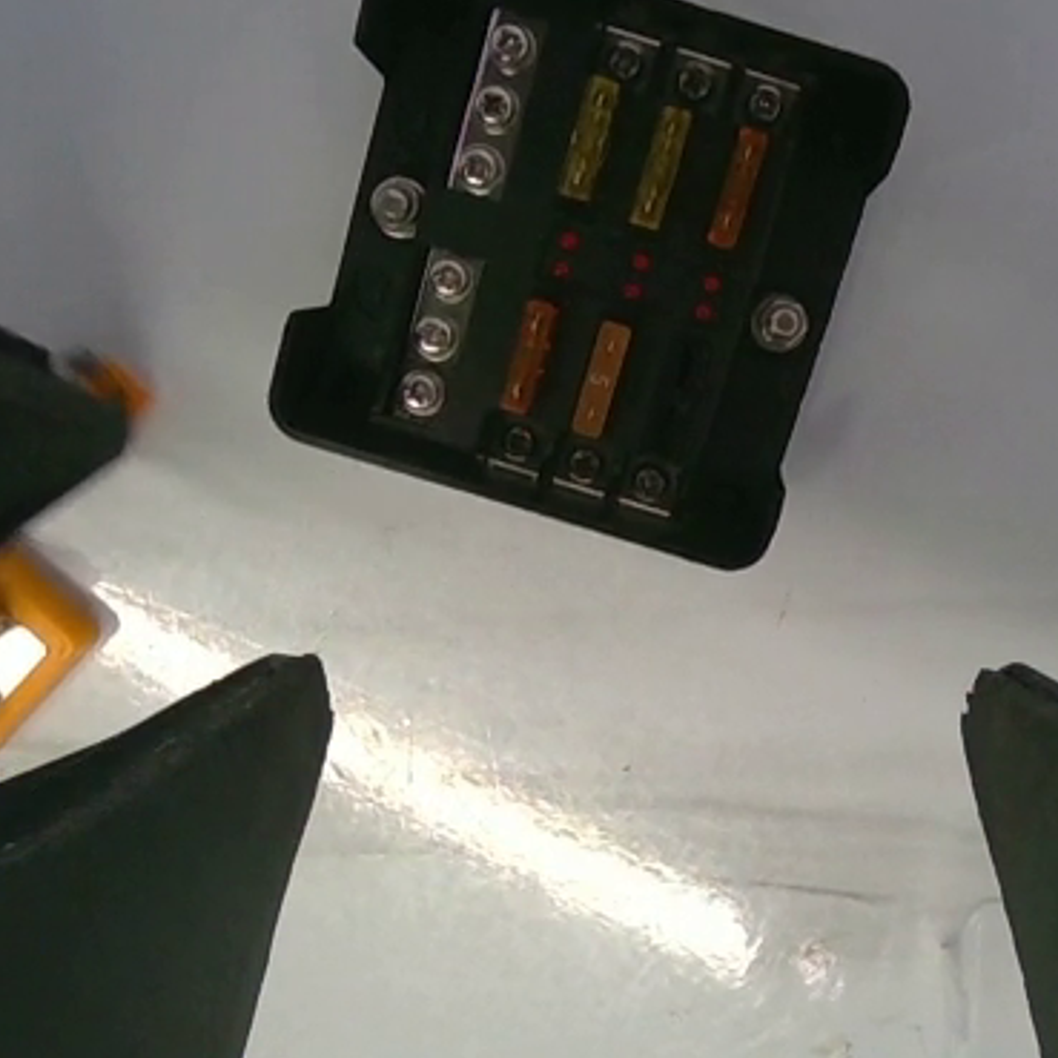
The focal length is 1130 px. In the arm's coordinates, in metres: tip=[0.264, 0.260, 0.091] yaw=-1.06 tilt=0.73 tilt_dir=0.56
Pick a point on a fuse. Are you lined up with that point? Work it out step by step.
Fuse: pixel (675, 124)
Going straight down, the gripper lands at: (657, 578)
Offset right in the picture ≈ 0.005 m
Offset up in the picture ≈ 0.080 m
Picture right, in the arm's axes = (cos(yaw), sin(yaw)) = (cos(-1.06), sin(-1.06)) = (0.489, -0.872)
Picture up, in the arm's axes = (-sin(yaw), cos(yaw)) = (0.872, 0.489)
Move = offset right · picture right + offset up · picture up = 0.005 · (0.489, -0.872) + 0.080 · (0.872, 0.489) = (0.072, 0.035) m
Target = tip + move = (0.264, 0.260) + (0.072, 0.035) = (0.336, 0.295) m
Length of the move = √(0.072² + 0.035²) = 0.080 m
Lined up (within 0.02 m)? 0.080 ≥ 0.02, so no
